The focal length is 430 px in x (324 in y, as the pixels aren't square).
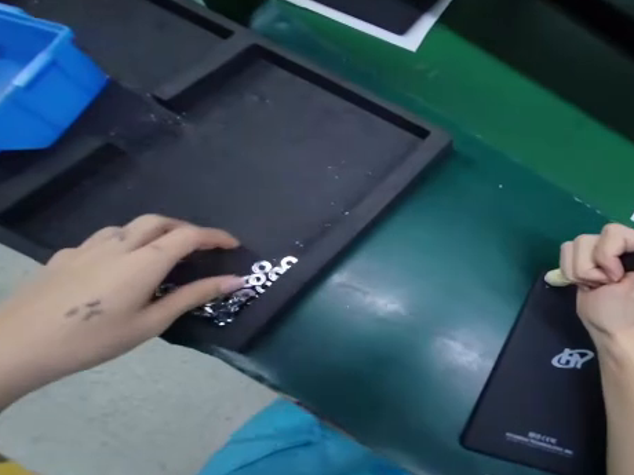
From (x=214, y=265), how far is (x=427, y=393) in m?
0.222

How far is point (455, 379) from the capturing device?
34.3cm

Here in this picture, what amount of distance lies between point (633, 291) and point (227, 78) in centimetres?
42.5

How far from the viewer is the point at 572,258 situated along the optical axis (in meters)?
0.269

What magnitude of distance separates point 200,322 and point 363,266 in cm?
13.1

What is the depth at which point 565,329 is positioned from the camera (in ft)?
1.096

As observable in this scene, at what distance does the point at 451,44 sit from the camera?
465 millimetres

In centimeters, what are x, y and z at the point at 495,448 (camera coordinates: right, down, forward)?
(13.6, 22.7, 31.5)

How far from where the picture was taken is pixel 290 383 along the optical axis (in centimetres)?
36.7

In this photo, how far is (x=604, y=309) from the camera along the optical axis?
24.2 cm

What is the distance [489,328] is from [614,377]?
11.5 centimetres

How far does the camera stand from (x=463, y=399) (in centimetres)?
33.6

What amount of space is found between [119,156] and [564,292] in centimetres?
40.1

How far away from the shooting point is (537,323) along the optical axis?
341 millimetres

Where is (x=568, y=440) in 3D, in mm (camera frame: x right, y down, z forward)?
(196, 224, 302)

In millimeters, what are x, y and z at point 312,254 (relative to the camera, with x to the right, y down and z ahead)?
(-2, 17, 367)

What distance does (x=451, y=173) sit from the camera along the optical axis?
398mm
